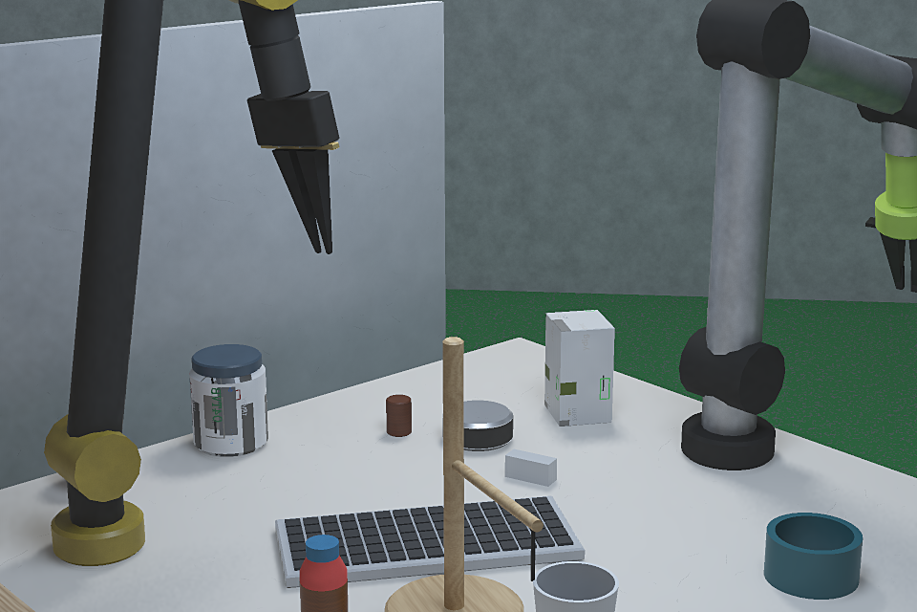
Subtracting the depth of the can near (486, 426) from that of the spot at pixel (580, 226) gives 3.0m.
In this photo, of the spot at pixel (330, 4) and the block near (531, 468), the more distant one is the spot at pixel (330, 4).
The photo places the cylinder near (398, 415) at a depth of 1.8m.
The box near (579, 367) has a depth from the camera of 1.9m.
Looking through the camera, the spot at pixel (746, 75) is about 1.6m away.
The distance separating the box near (579, 367) and the spot at pixel (736, 410) is roughly 0.2m.
From the lens, the spot at pixel (848, 508) is about 1.7m away.
